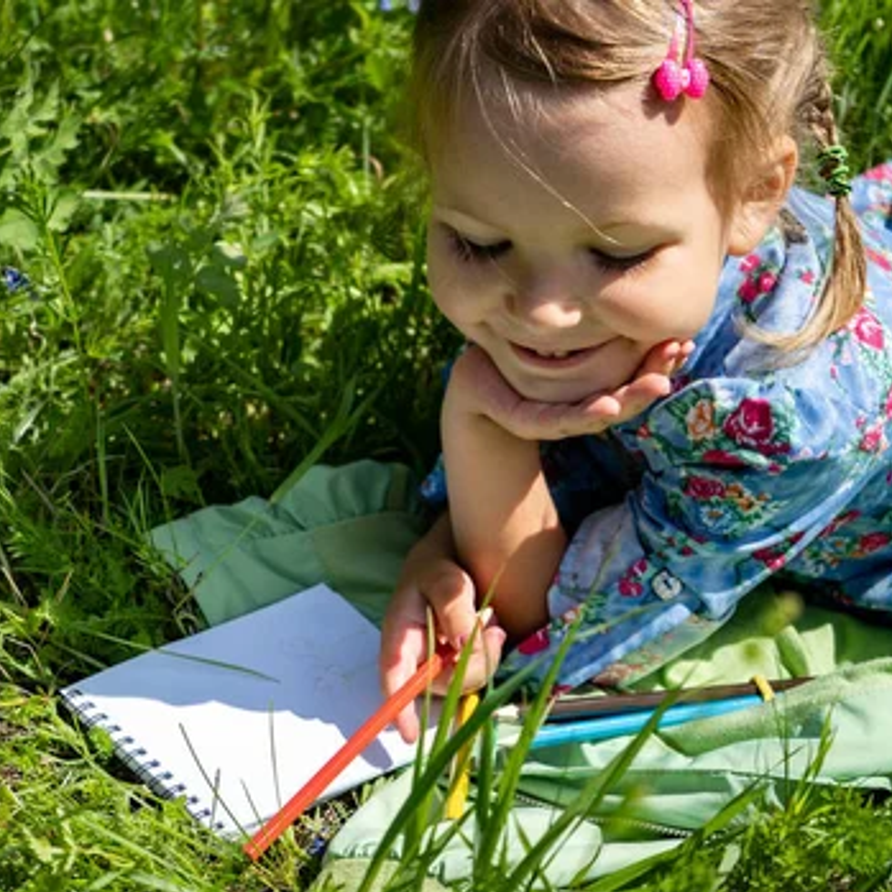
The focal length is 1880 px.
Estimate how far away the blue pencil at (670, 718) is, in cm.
247.9
